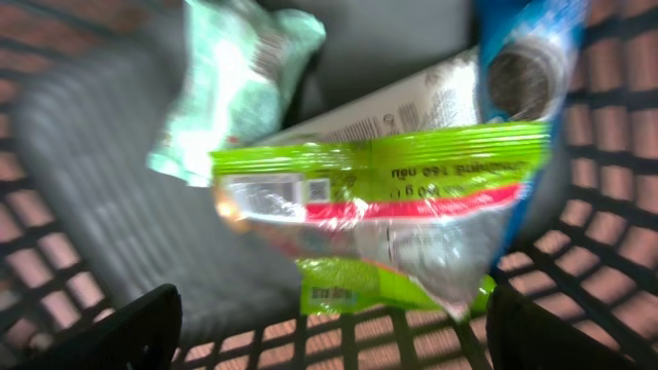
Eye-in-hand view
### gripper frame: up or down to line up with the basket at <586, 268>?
Down.

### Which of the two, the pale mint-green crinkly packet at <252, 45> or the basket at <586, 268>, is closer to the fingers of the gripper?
The pale mint-green crinkly packet.

